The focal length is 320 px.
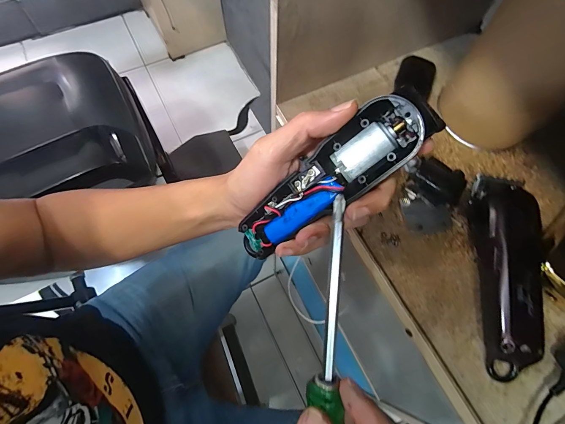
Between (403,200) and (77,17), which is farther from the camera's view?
(77,17)

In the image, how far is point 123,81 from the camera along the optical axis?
85.9 centimetres

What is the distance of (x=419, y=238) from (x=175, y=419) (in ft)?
1.388

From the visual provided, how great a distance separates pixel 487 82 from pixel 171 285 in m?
0.535

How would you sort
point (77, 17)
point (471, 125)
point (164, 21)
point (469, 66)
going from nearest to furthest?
point (469, 66) < point (471, 125) < point (164, 21) < point (77, 17)

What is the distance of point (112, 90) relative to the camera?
2.769 ft

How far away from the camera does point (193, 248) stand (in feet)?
2.075

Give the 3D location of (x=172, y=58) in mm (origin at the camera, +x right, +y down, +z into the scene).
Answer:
(-534, -746, 1562)

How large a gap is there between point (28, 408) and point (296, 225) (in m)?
0.237

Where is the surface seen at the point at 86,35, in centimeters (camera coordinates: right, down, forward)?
(-100.7, -90.5, 164.5)

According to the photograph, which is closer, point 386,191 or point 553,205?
point 386,191

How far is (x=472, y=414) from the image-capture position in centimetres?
24.6

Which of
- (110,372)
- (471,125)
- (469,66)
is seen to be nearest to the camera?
(469,66)

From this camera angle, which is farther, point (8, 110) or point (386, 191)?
point (8, 110)

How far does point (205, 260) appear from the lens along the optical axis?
1.999ft

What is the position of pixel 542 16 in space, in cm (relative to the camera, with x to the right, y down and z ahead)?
(19.2, -14.4, 23.7)

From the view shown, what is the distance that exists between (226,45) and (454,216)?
1.565 m

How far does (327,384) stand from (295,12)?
28.4 centimetres

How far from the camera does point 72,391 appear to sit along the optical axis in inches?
11.16

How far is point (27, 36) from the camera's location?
1544mm

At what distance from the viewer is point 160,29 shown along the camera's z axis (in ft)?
4.777

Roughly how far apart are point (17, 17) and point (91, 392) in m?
1.870

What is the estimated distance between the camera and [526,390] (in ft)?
0.854
